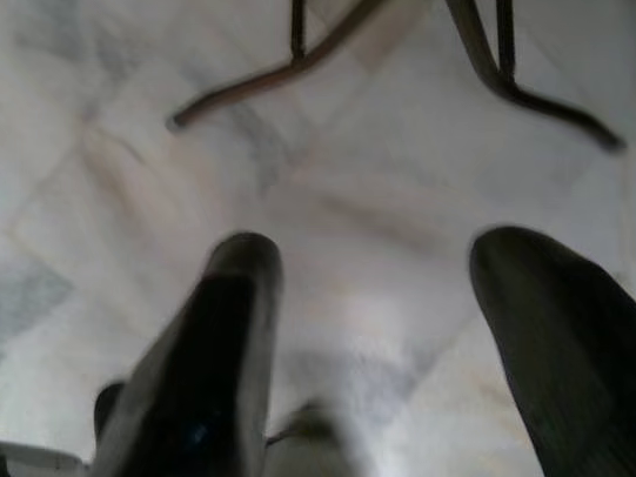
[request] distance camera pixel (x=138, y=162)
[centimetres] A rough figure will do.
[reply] 67
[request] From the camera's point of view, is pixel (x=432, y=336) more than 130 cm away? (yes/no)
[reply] no
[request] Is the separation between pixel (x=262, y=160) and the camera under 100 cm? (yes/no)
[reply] yes
